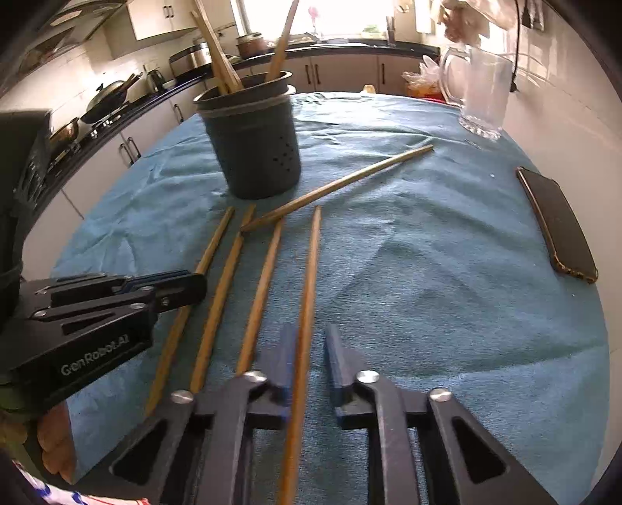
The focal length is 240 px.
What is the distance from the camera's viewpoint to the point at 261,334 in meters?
0.135

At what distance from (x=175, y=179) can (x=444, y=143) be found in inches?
13.81

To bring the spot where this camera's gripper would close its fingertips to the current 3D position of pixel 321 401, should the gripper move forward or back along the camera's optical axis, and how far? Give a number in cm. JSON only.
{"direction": "back", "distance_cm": 2.0}

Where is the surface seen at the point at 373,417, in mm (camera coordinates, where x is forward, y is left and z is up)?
(61, -20, -46)

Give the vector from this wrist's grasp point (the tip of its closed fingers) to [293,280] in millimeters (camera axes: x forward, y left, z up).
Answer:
(25, 10, 29)

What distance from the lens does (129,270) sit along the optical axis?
0.596ft

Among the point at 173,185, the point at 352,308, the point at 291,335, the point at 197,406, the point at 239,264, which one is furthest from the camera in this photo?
the point at 173,185

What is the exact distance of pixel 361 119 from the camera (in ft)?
0.961

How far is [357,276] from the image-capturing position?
14.9 centimetres

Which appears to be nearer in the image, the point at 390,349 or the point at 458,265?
the point at 390,349

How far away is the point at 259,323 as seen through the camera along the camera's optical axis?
138 mm

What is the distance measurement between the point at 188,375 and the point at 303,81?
1.490 metres

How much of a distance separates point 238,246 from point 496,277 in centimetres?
19.4

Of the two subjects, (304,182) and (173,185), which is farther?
(173,185)

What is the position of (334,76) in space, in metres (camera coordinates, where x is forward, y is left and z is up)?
(1.008, -0.157, 1.073)

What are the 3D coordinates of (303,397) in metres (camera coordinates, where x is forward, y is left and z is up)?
(0.108, 0.002, -0.065)

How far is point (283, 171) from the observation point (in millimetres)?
193

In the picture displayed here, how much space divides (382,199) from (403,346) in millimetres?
121

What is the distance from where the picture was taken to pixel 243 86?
16.5 cm

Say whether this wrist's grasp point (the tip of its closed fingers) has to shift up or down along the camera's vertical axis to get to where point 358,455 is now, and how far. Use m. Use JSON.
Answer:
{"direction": "down", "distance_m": 0.055}

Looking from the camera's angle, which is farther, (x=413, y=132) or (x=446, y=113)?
(x=446, y=113)

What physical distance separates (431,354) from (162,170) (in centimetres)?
39.1

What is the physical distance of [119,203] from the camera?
0.265m

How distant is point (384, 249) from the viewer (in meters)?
0.158

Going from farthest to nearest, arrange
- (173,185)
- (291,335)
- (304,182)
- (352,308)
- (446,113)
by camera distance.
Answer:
(446,113), (173,185), (304,182), (352,308), (291,335)

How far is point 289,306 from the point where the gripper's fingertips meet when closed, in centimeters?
2.3

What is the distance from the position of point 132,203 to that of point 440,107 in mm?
547
